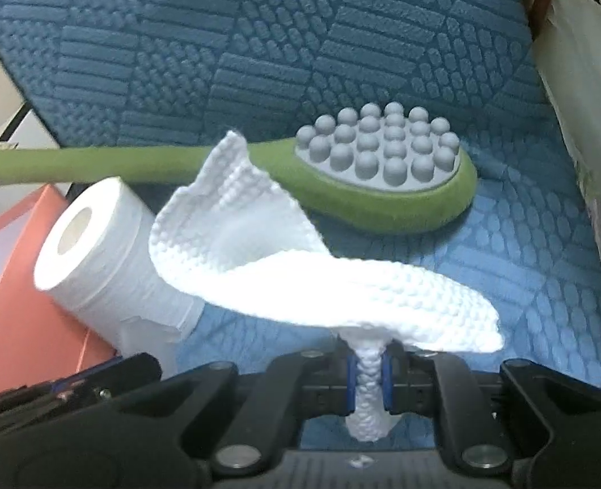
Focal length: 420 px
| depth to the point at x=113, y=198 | 0.250 m |
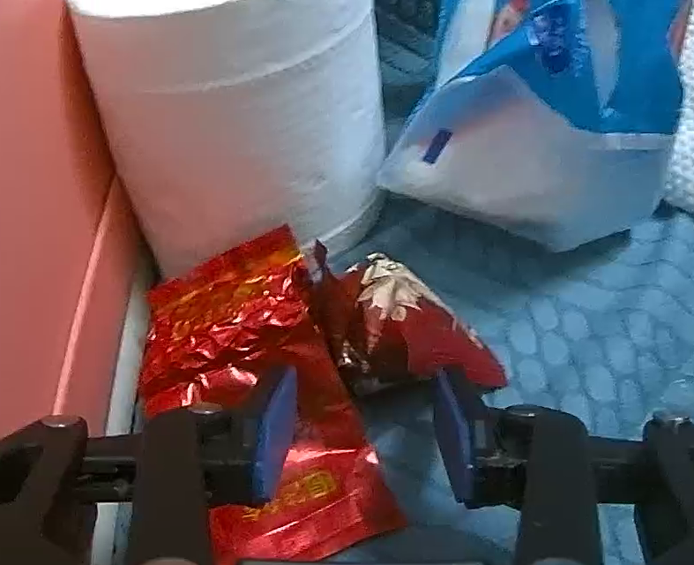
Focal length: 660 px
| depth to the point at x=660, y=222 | 0.220 m |
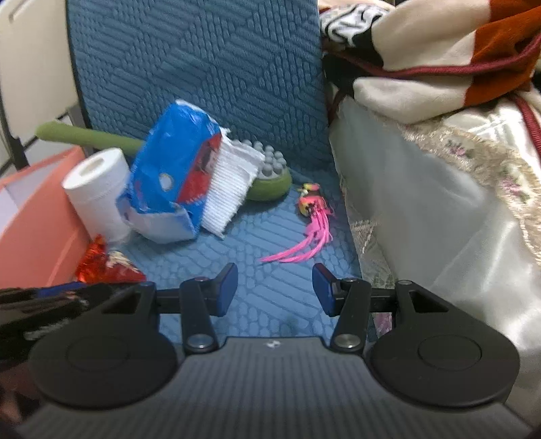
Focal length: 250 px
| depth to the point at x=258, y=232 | 0.284 m |
